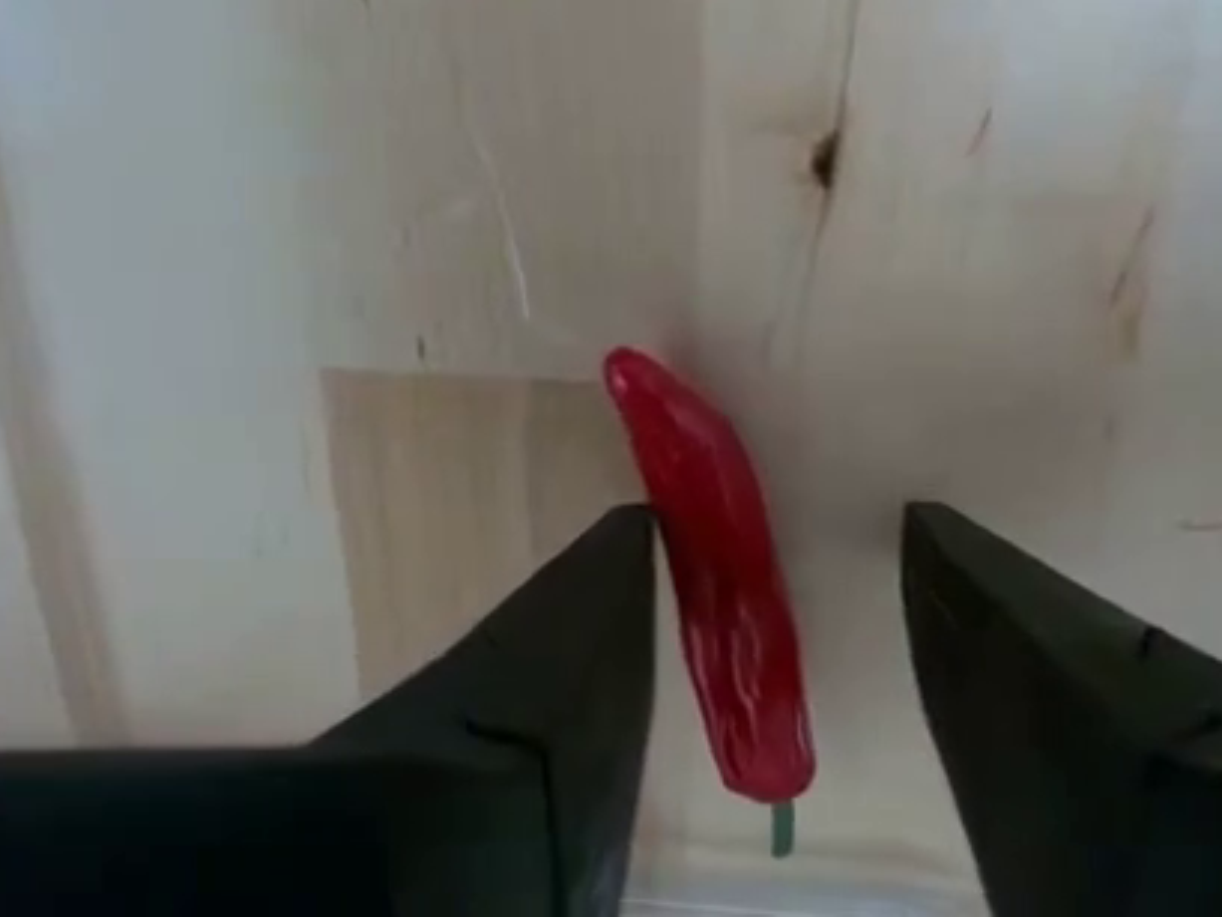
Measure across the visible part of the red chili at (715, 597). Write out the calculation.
True span ≈ 1.2 cm
Edges: (678, 608), (785, 578)
Span in pixels = √((785 − 678)² + (608 − 578)²) = 111 px
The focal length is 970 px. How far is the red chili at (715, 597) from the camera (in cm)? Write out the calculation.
Depth = focal length × true span ÷ span in pixels = 970 × 1.2 ÷ 111 = 10.5 cm
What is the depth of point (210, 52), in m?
0.098
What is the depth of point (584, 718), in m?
0.067
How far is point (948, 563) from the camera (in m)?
0.089
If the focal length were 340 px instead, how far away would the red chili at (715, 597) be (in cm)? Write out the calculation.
Depth = focal length × true span ÷ span in pixels = 340 × 1.2 ÷ 111 = 3.7 cm
